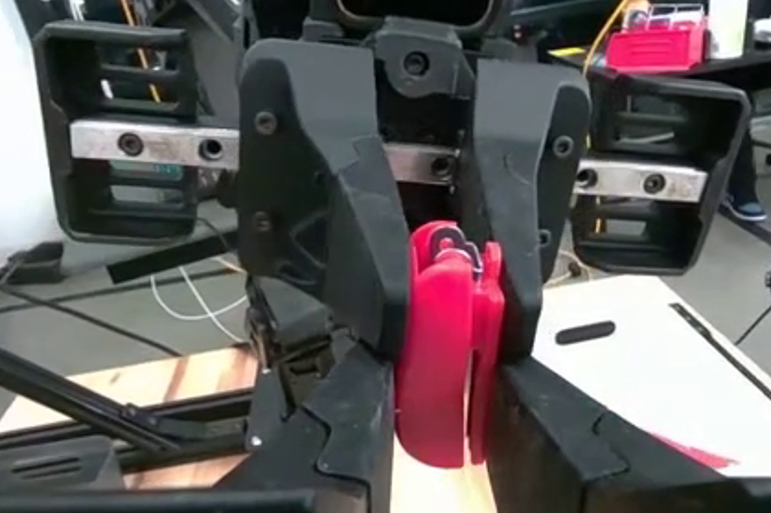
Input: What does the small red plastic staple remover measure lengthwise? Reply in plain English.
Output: The real-world length of the small red plastic staple remover comes to approximately 1.5 inches.
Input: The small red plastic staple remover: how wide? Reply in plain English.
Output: From the image, the width of the small red plastic staple remover is estimated at 0.6 inches.
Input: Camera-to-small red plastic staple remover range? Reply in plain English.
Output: The small red plastic staple remover is at a depth of 3.6 inches.
